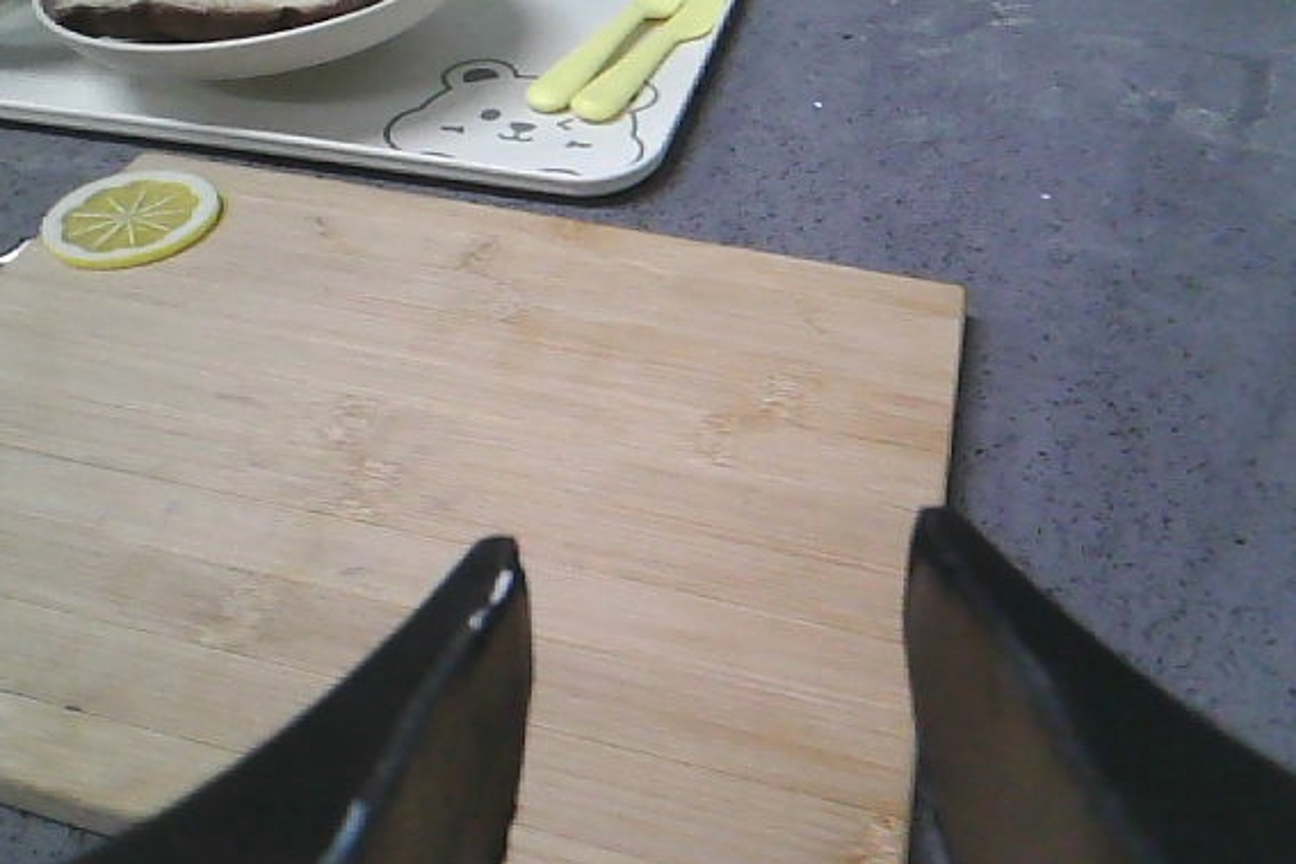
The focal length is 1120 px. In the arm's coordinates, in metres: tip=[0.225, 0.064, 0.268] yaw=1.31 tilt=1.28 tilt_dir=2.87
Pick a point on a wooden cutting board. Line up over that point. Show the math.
Wooden cutting board: at (252, 434)
Where the gripper would land: below the image
Gap right in the image ≈ -0.138 m
Gap up in the image ≈ 0.169 m
Image right, in the arm's axes = (cos(yaw), sin(yaw)) = (cos(1.31), sin(1.31)) = (0.258, 0.966)
Image up, in the arm's axes = (-sin(yaw), cos(yaw)) = (-0.966, 0.258)
Move = gap right · image right + gap up · image up = -0.138 · (0.258, 0.966) + 0.169 · (-0.966, 0.258) = (-0.199, -0.090) m
Goal = tip + move = (0.225, 0.064) + (-0.199, -0.090) = (0.026, -0.026) m
Length of the move = √((-0.199)² + (-0.090)²) = 0.218 m
Already lined up (within 0.02 m)? 0.218 ≥ 0.02, so no
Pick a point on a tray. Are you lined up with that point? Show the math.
Tray: at (425, 103)
Where the gripper would land: below the image
Gap right in the image ≈ -0.131 m
Gap up in the image ≈ 0.389 m
Image right, in the arm's axes = (cos(yaw), sin(yaw)) = (cos(1.31), sin(1.31)) = (0.258, 0.966)
Image up, in the arm's axes = (-sin(yaw), cos(yaw)) = (-0.966, 0.258)
Move = gap right · image right + gap up · image up = -0.131 · (0.258, 0.966) + 0.389 · (-0.966, 0.258) = (-0.410, -0.026) m
Goal = tip + move = (0.225, 0.064) + (-0.410, -0.026) = (-0.185, 0.038) m
Length of the move = √((-0.410)² + (-0.026)²) = 0.411 m
Lined up (within 0.02 m)? 0.411 ≥ 0.02, so no
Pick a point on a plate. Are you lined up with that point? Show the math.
Plate: at (318, 42)
Where the gripper would land: below the image
Gap right in the image ≈ -0.165 m
Gap up in the image ≈ 0.369 m
Image right, in the arm's axes = (cos(yaw), sin(yaw)) = (cos(1.31), sin(1.31)) = (0.258, 0.966)
Image up, in the arm's axes = (-sin(yaw), cos(yaw)) = (-0.966, 0.258)
Move = gap right · image right + gap up · image up = -0.165 · (0.258, 0.966) + 0.369 · (-0.966, 0.258) = (-0.399, -0.064) m
Goal = tip + move = (0.225, 0.064) + (-0.399, -0.064) = (-0.174, 0.000) m
Length of the move = √((-0.399)² + (-0.064)²) = 0.404 m
Lined up (within 0.02 m)? 0.404 ≥ 0.02, so no
